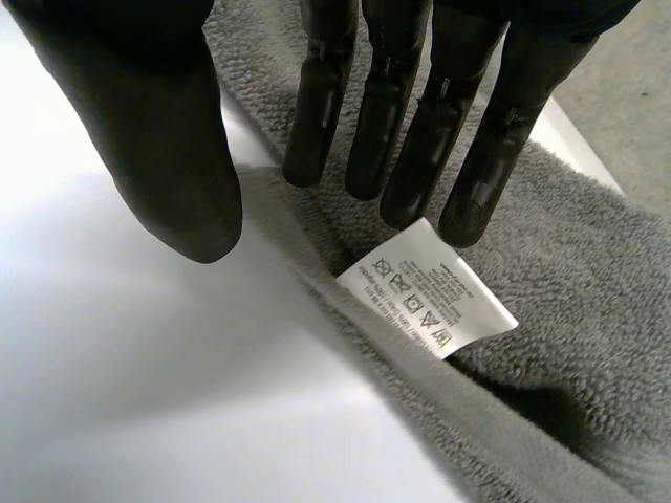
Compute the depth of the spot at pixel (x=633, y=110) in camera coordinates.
25.3 in.
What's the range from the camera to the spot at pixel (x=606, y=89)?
26.6 in.
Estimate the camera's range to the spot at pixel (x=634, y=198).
24.7 in.
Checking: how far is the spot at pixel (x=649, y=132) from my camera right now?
24.5 in.
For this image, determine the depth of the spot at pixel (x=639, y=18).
25.6 in.
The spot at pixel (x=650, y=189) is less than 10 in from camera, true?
No.
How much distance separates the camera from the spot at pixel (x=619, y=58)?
26.3 in.
